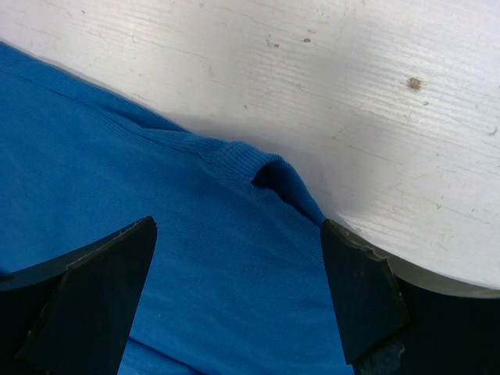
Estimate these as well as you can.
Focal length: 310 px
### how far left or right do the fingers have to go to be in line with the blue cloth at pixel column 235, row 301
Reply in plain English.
My estimate is 0.4 centimetres to the left.

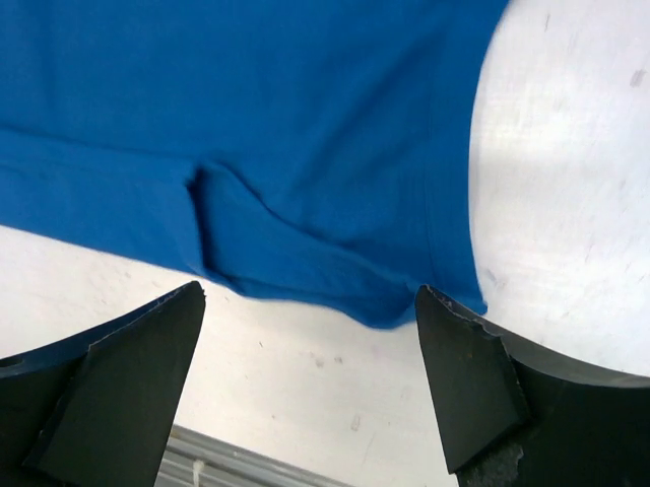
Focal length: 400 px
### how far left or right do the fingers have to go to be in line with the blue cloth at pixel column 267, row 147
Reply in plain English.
My estimate is 3.2 centimetres to the left.

